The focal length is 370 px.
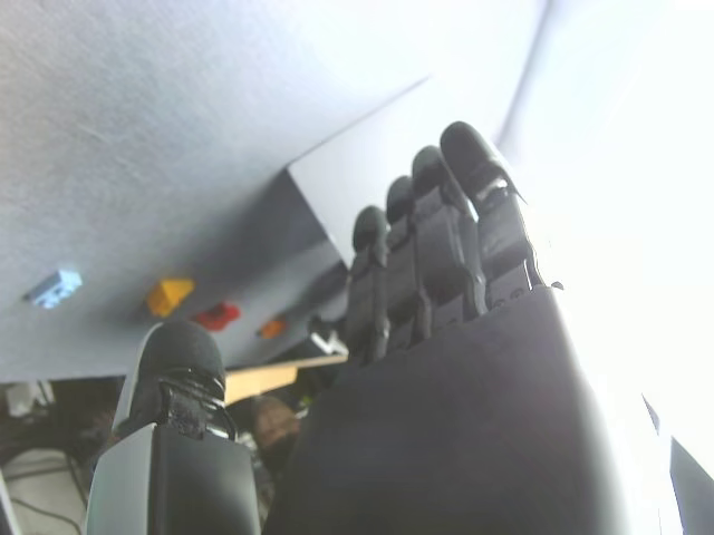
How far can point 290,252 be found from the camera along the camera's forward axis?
0.437 meters

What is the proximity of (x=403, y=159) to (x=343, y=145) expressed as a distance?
0.050m

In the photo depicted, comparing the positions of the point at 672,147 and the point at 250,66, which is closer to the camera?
the point at 250,66

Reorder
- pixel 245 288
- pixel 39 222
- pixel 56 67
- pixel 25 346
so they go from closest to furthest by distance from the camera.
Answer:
pixel 56 67, pixel 39 222, pixel 25 346, pixel 245 288

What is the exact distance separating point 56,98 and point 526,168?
469 millimetres

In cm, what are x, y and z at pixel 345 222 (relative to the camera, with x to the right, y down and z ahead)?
(-2.8, -4.7, 27.5)

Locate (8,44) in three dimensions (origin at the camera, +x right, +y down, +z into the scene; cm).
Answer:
(-14.6, -9.4, 13.7)

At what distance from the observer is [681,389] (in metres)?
0.502

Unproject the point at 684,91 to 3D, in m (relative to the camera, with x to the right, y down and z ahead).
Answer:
(0.237, -0.151, 0.282)

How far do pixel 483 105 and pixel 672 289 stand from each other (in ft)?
1.001

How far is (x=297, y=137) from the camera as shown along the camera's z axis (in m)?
0.272

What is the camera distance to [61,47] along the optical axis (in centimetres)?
14.8

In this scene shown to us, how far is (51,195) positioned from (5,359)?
0.697 ft

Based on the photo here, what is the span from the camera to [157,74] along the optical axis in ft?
0.588

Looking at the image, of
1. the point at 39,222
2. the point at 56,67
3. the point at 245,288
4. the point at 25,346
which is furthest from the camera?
the point at 245,288

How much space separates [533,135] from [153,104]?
39.3 centimetres

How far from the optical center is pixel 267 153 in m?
0.270

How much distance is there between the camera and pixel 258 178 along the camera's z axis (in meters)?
0.289

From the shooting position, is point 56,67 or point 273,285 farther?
point 273,285

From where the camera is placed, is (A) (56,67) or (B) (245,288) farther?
(B) (245,288)

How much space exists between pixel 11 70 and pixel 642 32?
15.11 inches

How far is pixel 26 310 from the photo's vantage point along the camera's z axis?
0.275 m

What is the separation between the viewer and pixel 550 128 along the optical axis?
15.99 inches
